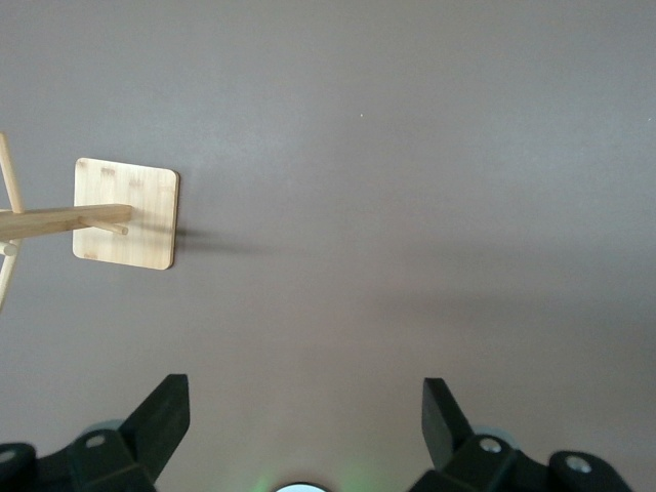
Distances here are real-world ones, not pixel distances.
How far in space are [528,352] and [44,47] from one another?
0.901m

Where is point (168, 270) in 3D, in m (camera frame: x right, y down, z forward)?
(-0.266, 0.032, 0.647)

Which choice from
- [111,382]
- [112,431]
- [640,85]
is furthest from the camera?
[111,382]

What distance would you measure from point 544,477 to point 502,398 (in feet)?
2.089

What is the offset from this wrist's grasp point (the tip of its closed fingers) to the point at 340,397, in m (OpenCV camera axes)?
(0.027, 0.186, 0.505)

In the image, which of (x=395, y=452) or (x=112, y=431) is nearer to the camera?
(x=112, y=431)

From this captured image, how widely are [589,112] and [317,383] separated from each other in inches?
23.86

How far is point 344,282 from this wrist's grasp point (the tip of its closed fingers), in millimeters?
480

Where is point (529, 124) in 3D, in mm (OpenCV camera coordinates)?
(303, -192, 603)

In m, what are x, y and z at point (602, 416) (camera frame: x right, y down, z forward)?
(0.455, 0.279, 0.661)

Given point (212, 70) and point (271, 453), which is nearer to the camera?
point (212, 70)

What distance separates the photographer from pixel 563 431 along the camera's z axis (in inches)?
26.23

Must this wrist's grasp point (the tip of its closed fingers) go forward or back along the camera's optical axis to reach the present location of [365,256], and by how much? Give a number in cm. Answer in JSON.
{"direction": "forward", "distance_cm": 47.2}

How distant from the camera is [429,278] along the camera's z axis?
638 millimetres

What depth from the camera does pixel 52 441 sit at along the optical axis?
2.279 ft

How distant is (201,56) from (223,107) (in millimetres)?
81

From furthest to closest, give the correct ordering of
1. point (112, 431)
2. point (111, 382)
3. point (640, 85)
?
1. point (111, 382)
2. point (640, 85)
3. point (112, 431)

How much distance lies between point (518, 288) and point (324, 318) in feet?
1.038

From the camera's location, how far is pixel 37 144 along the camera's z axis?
2.047ft

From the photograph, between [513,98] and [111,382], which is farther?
[111,382]

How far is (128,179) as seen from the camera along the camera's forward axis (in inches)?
24.32

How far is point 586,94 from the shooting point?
1.952ft

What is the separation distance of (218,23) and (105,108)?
0.220m

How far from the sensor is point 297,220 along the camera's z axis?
0.631 m

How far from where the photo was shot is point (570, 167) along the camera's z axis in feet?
2.001

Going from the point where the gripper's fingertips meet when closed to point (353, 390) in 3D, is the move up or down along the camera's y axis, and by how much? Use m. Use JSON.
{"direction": "down", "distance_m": 0.173}

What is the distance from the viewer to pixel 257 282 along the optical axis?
2.121ft
